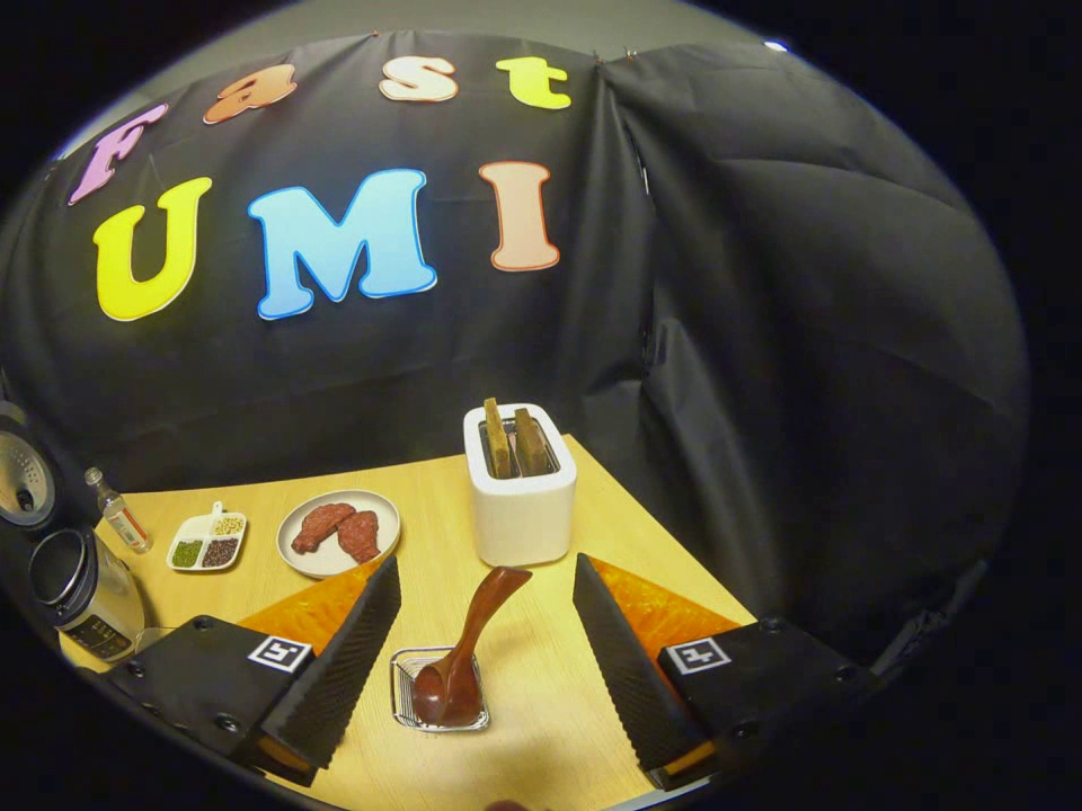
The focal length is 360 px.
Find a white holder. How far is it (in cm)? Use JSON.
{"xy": [525, 502], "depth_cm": 36.6}
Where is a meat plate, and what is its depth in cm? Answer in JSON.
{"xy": [330, 561], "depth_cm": 42.7}
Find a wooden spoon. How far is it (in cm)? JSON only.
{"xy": [445, 683], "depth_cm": 19.7}
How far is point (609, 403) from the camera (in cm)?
84.9
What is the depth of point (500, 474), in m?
0.376
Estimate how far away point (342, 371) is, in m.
0.665
